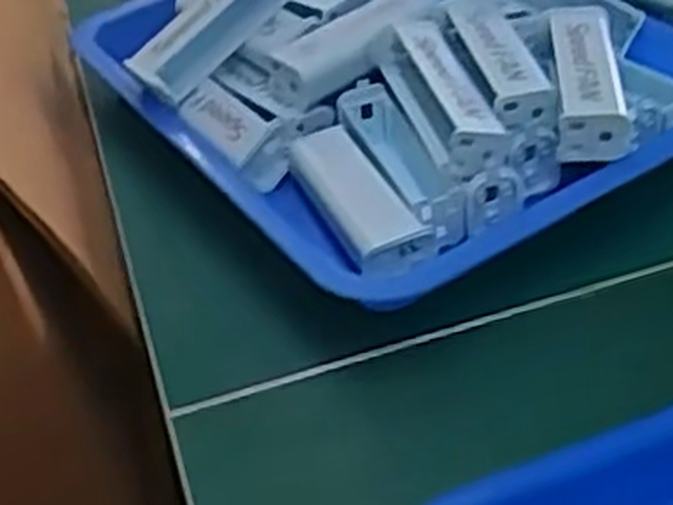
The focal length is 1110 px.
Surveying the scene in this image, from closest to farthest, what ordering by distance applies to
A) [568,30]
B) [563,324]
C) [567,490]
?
[567,490]
[563,324]
[568,30]

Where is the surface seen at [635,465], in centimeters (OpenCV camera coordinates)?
(10.7, 7.6, 39.7)

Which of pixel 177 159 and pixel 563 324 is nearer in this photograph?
pixel 563 324

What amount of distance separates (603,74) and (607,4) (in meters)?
0.096

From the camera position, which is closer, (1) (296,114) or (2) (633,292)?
(2) (633,292)

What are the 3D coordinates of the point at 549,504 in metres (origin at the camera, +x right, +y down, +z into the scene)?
(0.076, 0.089, 0.394)

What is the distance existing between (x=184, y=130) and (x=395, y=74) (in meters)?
0.117

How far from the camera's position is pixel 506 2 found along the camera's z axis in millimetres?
613

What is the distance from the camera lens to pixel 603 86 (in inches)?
20.12

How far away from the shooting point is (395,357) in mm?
479

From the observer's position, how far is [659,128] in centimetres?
54.3

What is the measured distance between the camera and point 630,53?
590 mm

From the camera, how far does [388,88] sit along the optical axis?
58.2cm

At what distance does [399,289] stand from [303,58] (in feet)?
0.576

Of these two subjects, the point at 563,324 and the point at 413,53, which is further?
the point at 413,53

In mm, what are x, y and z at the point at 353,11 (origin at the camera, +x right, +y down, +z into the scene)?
(10, -134, 610)

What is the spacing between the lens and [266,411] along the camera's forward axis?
464 millimetres

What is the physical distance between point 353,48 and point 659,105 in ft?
0.521

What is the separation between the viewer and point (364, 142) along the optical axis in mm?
587

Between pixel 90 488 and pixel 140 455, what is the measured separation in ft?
0.128

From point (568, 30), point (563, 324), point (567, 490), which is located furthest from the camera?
point (568, 30)

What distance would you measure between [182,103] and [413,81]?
12.5 centimetres

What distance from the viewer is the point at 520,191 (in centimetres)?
52.1
